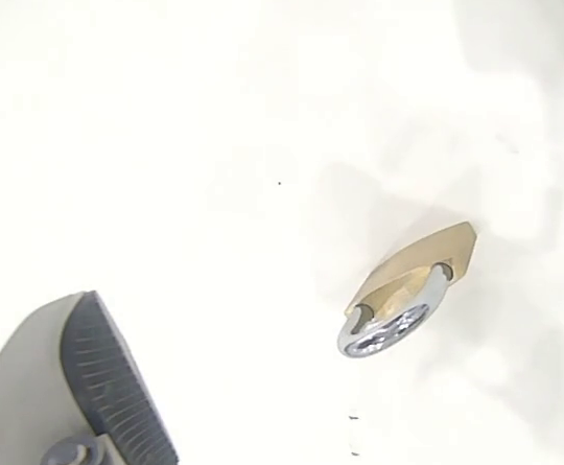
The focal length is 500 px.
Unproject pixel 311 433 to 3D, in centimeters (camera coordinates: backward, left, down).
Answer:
(-24.2, -1.4, 10.0)

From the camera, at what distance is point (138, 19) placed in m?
0.201

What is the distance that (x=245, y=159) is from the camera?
202 millimetres

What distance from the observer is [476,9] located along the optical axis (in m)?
0.149

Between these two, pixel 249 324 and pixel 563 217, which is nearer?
pixel 563 217

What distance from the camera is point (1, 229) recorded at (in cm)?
27.9

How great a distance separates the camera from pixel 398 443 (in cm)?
22.1

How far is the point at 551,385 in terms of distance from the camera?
17.7 cm

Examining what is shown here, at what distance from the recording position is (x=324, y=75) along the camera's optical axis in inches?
6.96

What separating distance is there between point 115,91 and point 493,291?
0.165 m

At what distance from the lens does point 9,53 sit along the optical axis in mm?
233

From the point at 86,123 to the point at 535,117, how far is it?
0.577 ft

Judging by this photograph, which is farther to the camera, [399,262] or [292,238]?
[292,238]

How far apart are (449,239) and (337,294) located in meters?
0.058

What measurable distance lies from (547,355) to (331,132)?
117mm

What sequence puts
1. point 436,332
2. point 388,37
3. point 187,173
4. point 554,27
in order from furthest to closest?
point 187,173 → point 436,332 → point 388,37 → point 554,27

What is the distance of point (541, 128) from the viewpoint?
15.0 cm

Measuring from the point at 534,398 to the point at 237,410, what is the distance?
149 millimetres

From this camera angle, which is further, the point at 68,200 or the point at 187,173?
the point at 68,200

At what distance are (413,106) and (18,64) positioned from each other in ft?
0.542

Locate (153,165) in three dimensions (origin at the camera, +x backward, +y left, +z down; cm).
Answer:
(-22.2, 5.1, -2.6)

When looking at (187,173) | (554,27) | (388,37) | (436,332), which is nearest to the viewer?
(554,27)

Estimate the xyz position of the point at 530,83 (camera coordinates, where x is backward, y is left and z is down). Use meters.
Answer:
(-0.148, -0.075, -0.046)
